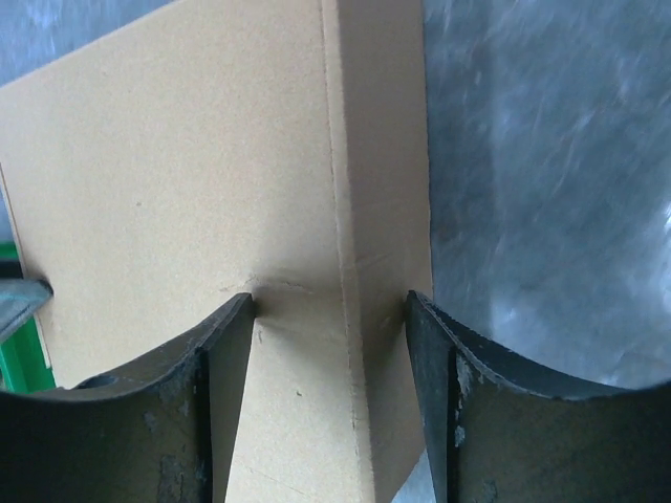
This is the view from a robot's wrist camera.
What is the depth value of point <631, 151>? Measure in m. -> It's 0.125 metres away.
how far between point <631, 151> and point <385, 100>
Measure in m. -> Around 0.078 metres.
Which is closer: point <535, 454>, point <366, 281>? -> Point <535, 454> is closer.
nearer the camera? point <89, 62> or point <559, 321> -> Point <559, 321> is nearer the lens.
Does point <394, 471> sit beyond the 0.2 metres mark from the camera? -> No
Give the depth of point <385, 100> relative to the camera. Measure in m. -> 0.130 metres, roughly.
